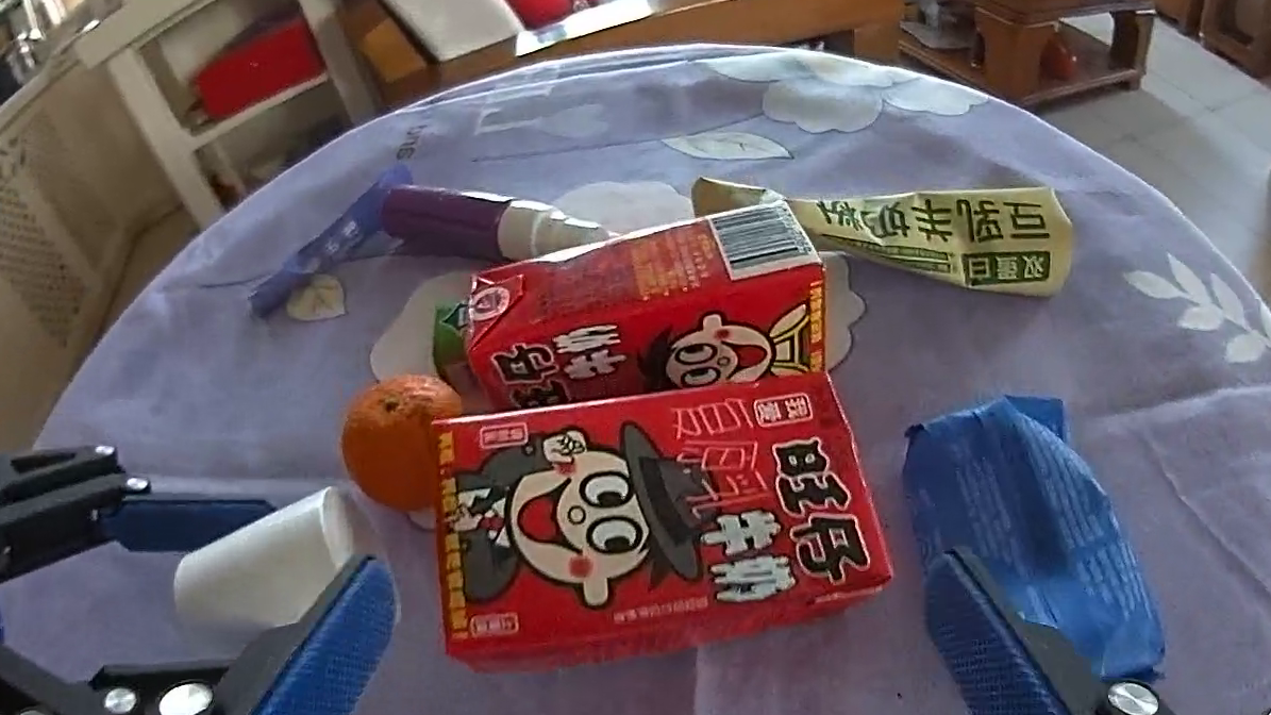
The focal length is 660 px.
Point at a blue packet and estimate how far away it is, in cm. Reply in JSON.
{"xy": [994, 483], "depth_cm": 13.9}
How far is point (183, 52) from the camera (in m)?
1.025
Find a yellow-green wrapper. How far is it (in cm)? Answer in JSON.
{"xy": [970, 237], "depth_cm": 18.4}
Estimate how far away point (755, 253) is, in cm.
15.6
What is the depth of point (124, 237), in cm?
204.5
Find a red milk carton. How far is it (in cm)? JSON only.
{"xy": [675, 516], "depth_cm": 12.6}
